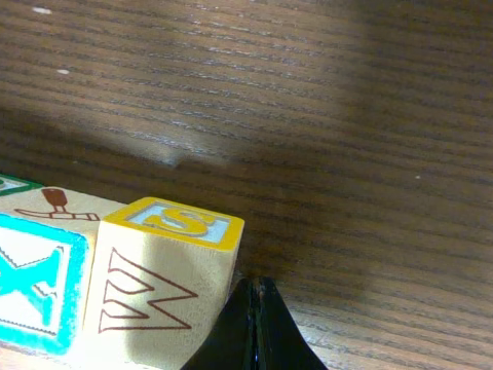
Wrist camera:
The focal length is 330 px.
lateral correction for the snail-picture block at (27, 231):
left
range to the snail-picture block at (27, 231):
3 inches
